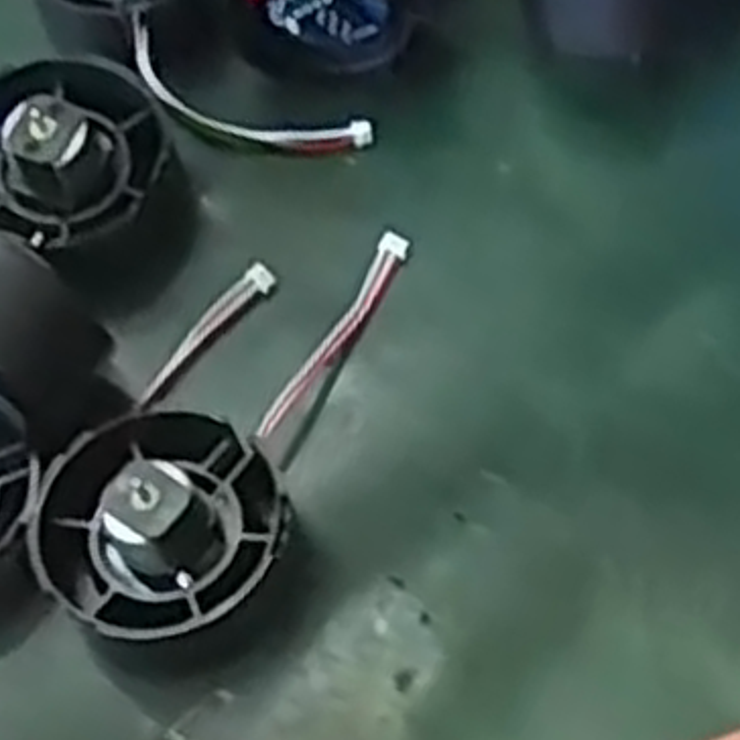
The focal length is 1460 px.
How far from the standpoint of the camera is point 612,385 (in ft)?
1.131

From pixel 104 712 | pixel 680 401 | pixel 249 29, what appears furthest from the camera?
pixel 249 29

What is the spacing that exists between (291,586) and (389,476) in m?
0.034

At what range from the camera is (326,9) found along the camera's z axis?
0.367 metres

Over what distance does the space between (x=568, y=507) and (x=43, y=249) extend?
0.132 metres

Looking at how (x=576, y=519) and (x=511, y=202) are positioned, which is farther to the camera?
(x=511, y=202)

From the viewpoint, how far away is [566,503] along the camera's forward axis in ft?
1.073

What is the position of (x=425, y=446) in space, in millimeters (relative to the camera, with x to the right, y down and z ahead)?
(13, 18, 336)

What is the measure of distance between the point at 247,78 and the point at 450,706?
7.31 inches

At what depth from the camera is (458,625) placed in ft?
1.032

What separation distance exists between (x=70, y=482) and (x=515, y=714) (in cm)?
10.7

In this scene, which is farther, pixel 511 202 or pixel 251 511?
pixel 511 202

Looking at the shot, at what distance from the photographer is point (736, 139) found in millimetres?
373

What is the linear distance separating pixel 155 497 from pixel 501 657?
8.0cm

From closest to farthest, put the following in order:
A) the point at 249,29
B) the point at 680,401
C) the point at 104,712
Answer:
the point at 104,712 → the point at 680,401 → the point at 249,29

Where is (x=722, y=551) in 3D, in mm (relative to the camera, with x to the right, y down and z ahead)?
(79, 41, 320)

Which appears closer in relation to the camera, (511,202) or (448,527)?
(448,527)

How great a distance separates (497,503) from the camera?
1.078 ft

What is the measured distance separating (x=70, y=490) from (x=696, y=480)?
0.456 feet

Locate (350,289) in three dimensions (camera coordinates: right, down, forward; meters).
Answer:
(-0.004, -0.019, 0.361)

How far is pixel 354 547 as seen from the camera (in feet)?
1.060

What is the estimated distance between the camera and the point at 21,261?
1.085ft

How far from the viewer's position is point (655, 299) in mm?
356
